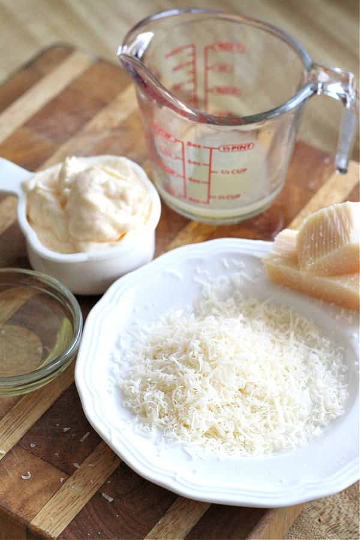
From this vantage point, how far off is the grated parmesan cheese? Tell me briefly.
Depth: 50.5 cm.
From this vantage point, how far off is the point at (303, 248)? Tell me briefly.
Depth: 54.8 cm.
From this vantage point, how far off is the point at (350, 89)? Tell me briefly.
Depth: 56.6 cm.
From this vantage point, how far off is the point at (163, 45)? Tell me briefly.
Depth: 62.6 cm.
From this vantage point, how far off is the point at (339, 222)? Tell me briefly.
Depth: 53.1 cm.
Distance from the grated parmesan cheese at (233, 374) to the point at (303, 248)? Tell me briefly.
Approximately 9.8 cm.
